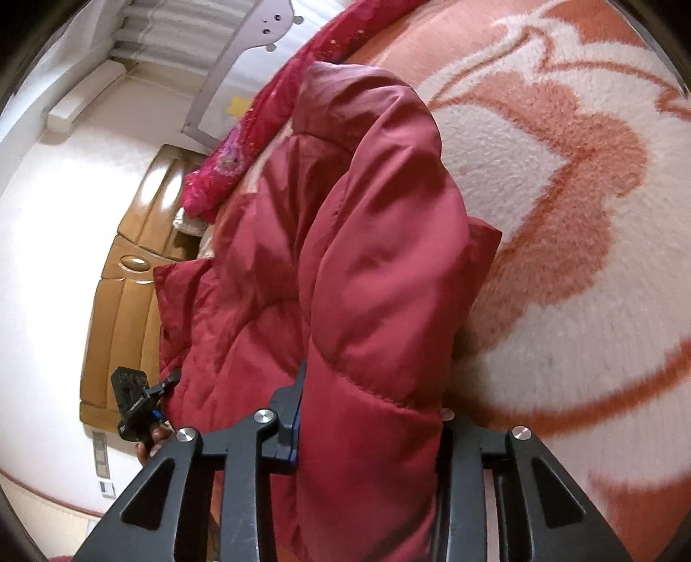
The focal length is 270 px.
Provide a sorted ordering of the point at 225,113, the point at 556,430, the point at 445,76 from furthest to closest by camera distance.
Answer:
the point at 225,113 > the point at 445,76 > the point at 556,430

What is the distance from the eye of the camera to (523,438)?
6.3 cm

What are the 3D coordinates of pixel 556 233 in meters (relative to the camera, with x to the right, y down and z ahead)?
(0.119, -0.037, 0.118)

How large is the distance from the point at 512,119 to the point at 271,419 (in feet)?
0.814

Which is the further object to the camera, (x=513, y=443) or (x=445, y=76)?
(x=445, y=76)

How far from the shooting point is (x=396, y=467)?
67 millimetres

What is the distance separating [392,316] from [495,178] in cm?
15.4

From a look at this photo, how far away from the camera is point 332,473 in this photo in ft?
0.238

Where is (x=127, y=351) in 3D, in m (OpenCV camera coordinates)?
(-1.091, 0.270, 0.942)

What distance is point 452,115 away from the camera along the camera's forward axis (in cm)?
19.7

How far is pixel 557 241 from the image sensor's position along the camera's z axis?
11.7cm

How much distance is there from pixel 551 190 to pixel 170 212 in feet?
5.537

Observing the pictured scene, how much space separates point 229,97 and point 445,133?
1.564 m

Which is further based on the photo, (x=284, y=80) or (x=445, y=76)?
(x=284, y=80)

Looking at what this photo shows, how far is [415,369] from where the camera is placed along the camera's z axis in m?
0.068

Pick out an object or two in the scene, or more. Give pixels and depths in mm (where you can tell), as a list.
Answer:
- blanket (583, 216)
- wooden wardrobe (130, 281): 1027 mm

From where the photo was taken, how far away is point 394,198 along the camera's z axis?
80 millimetres

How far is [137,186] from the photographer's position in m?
1.137
